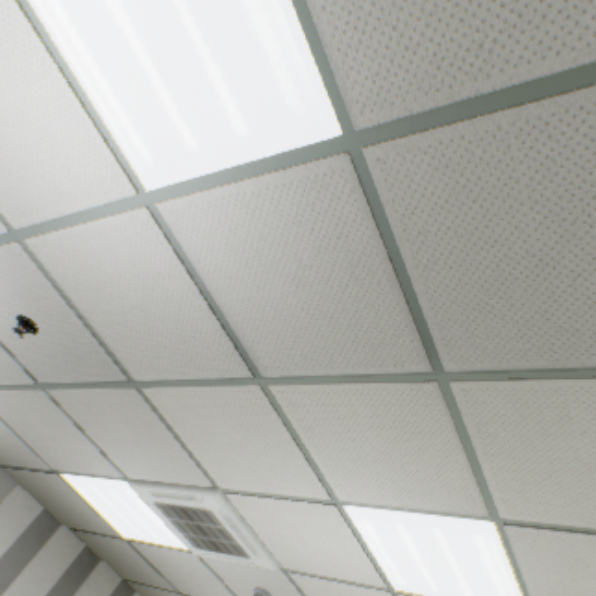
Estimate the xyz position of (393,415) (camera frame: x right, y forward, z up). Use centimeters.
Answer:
(45, 271, -56)

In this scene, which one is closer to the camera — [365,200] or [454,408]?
[365,200]

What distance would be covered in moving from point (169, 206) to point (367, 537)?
2.29 metres

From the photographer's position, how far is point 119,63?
7.53 ft

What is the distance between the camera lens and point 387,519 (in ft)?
10.8

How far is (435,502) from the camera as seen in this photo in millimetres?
2967

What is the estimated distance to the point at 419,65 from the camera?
5.84ft

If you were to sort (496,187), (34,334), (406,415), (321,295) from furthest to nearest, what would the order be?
(34,334) > (406,415) > (321,295) > (496,187)

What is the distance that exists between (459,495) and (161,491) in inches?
96.9

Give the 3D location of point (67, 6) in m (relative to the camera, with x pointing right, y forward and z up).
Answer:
(-0.74, 2.26, 0.92)

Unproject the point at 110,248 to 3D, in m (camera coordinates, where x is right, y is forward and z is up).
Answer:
(-0.85, 2.95, 0.19)

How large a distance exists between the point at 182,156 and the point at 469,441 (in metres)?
1.68

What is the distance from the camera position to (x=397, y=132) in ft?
6.35

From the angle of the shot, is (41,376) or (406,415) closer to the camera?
(406,415)

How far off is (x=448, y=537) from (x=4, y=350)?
3121 millimetres

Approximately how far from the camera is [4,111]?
107 inches

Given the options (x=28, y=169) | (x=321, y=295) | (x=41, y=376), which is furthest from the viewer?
(x=41, y=376)

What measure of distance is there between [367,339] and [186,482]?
7.66 ft

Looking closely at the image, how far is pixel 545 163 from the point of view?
5.73ft

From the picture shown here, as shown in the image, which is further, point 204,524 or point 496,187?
point 204,524

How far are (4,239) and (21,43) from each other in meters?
1.19

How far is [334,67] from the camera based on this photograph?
1.91 meters

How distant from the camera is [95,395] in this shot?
3.97 m
